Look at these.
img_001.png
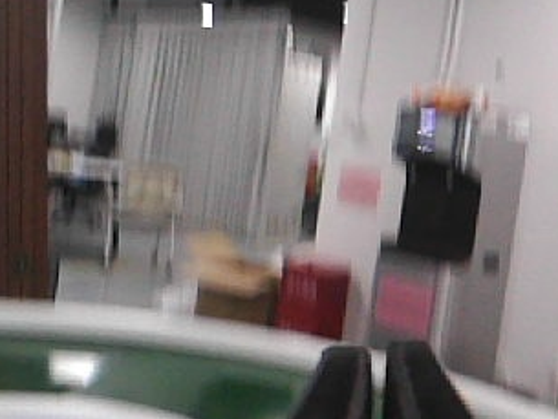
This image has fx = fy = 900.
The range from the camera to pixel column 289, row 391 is 4.9 ft.
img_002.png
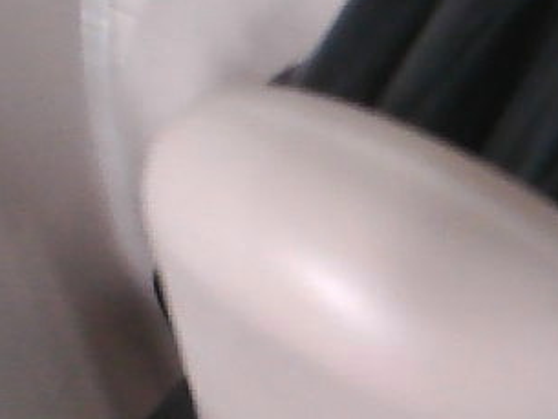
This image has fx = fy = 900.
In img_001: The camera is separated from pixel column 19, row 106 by 6.8 ft.
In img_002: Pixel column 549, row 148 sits 0.3 ft from the camera.
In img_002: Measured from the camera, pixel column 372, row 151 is 0.2 ft away.
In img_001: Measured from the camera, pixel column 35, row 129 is 6.9 ft away.
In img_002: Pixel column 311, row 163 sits 0.2 ft from the camera.
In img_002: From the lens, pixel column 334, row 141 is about 0.2 ft away.
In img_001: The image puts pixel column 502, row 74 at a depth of 12.7 ft.
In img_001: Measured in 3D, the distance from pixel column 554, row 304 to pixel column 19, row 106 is 7.8 ft.
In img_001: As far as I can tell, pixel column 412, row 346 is 0.4 ft from the camera.
